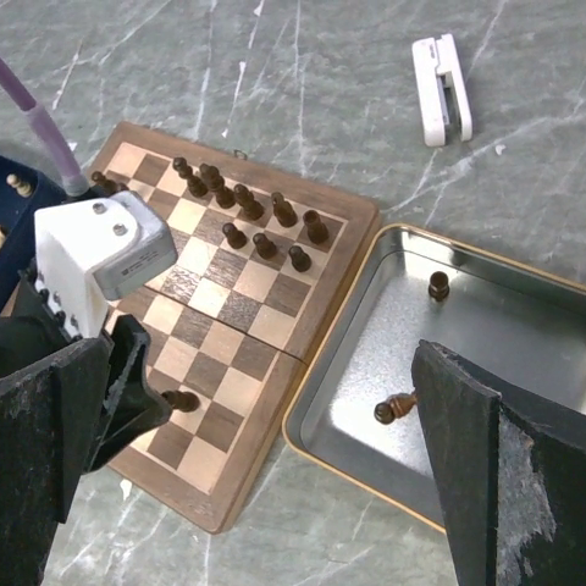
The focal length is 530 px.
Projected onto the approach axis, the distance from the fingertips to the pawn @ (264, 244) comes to 22.6 centimeters.
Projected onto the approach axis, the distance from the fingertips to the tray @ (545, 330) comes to 15.0 centimeters.
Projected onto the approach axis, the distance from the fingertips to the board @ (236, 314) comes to 18.5 centimeters.
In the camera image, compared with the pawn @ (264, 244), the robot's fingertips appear lower.
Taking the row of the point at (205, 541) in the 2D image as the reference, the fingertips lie above it.
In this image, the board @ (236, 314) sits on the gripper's left.
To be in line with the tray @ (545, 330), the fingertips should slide 20.3 centimeters right.
